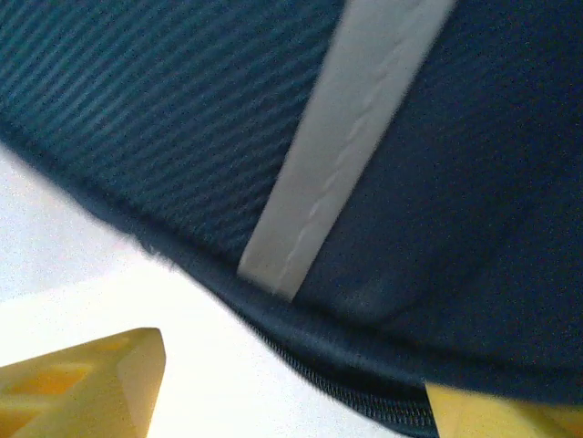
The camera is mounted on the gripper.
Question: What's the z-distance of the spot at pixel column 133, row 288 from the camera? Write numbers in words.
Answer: Twenty centimetres

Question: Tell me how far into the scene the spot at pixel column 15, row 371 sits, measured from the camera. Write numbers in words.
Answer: Seven centimetres

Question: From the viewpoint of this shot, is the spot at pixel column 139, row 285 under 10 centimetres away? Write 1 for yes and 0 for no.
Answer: 0

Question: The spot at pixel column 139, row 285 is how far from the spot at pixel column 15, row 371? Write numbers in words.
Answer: Fourteen centimetres

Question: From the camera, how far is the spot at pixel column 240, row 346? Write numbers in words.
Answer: Seventeen centimetres

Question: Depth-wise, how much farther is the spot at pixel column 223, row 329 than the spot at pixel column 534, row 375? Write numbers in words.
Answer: Ten centimetres

